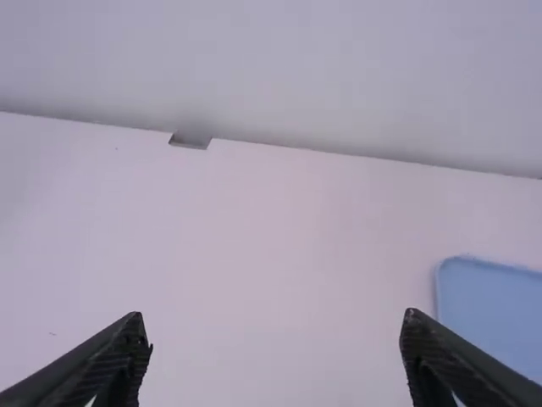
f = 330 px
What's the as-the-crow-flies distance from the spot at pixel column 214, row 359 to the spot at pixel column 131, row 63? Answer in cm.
approx. 43.4 centimeters
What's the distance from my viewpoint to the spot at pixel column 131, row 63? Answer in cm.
approx. 49.7 centimeters
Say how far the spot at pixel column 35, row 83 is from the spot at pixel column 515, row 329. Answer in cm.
approx. 76.6 centimeters
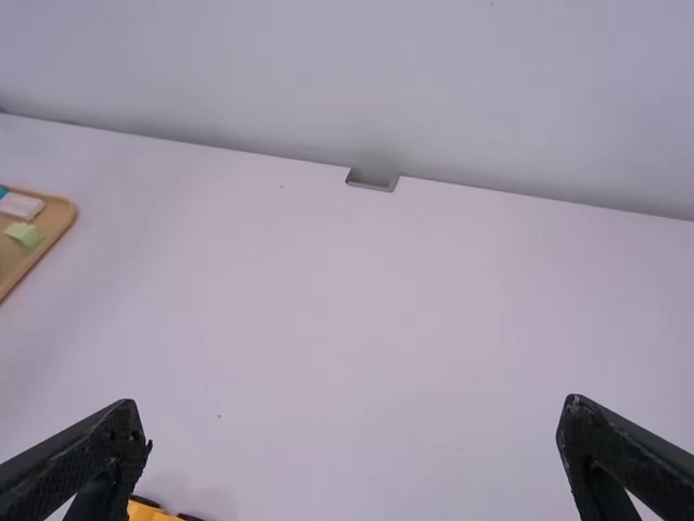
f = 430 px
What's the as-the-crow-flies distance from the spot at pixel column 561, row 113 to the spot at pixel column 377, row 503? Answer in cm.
approx. 40.3 centimeters
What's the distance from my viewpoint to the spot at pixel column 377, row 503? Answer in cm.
approx. 32.7 centimeters
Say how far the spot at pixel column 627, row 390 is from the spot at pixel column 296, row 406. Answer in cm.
approx. 28.1 centimeters
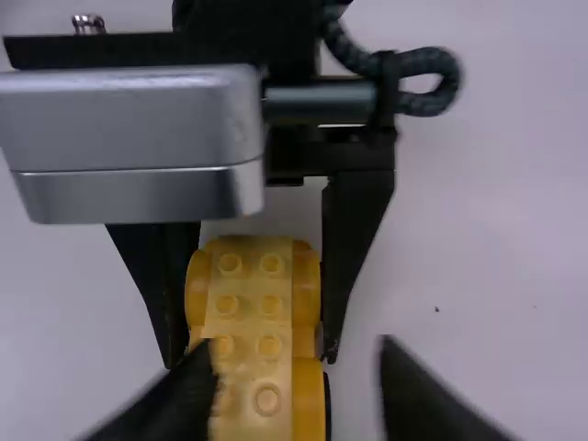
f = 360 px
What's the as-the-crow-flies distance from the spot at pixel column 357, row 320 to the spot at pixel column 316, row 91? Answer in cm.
approx. 11.8 centimeters
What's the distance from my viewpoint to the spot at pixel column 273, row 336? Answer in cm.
approx. 12.6 centimeters
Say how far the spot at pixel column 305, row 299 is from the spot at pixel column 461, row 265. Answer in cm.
approx. 9.5 centimeters
